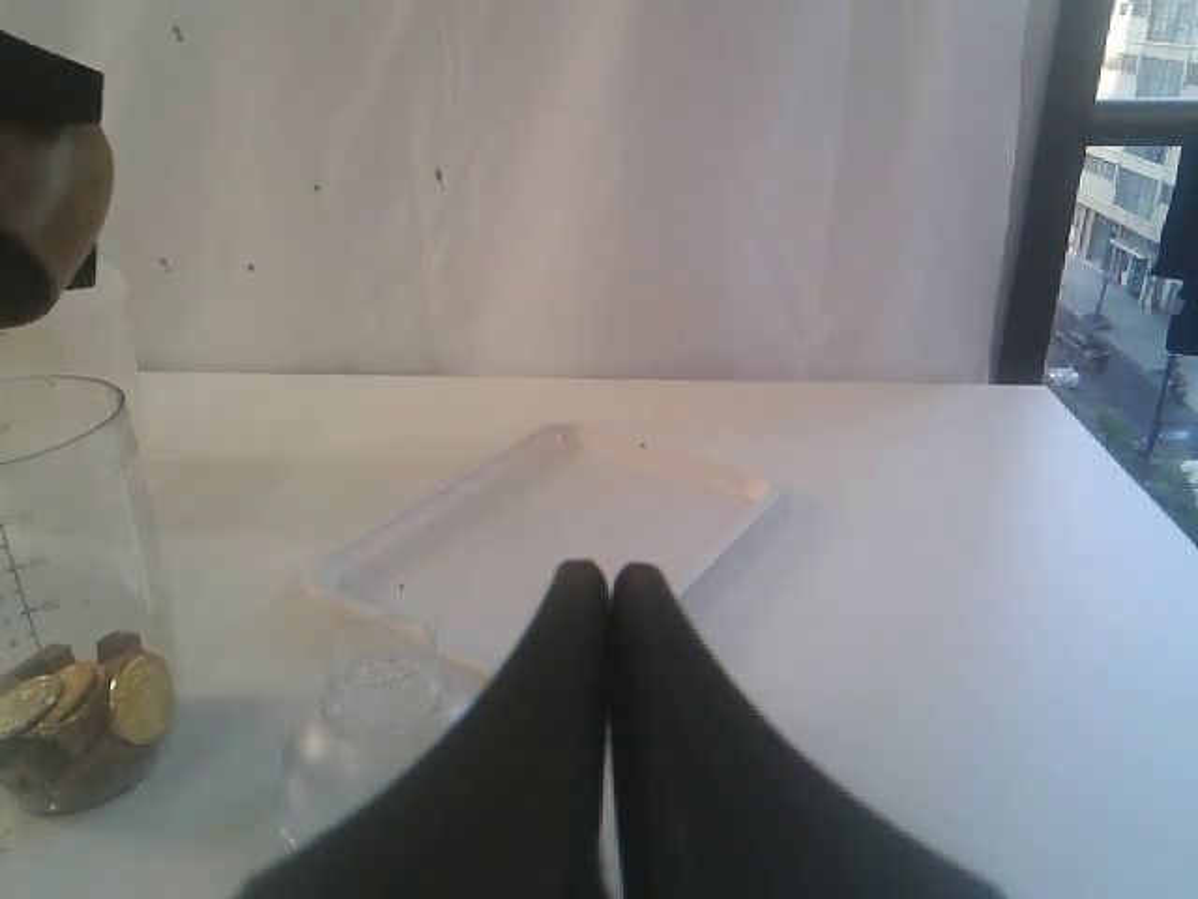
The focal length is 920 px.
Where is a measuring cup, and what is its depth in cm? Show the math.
Position in the image: (85, 604)
Opposite edges: (87, 379), (87, 806)
Size in pixels = 806 − 379 = 427 px
Physical size ≈ 16.4 cm
Depth = focal length × physical size ÷ size in pixels = 920 × 16.4 ÷ 427 = 35.3 cm
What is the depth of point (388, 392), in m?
0.745
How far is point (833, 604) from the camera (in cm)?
46.9
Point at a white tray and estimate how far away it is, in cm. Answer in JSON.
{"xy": [463, 562], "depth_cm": 50.9}
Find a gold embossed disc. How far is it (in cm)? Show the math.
Position in the image: (139, 693)
Opposite edges: (141, 656), (141, 744)
Size in pixels = 744 − 656 = 88 px
Physical size ≈ 3.5 cm
Depth = focal length × physical size ÷ size in pixels = 920 × 3.5 ÷ 88 = 36.6 cm
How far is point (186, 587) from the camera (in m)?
0.496
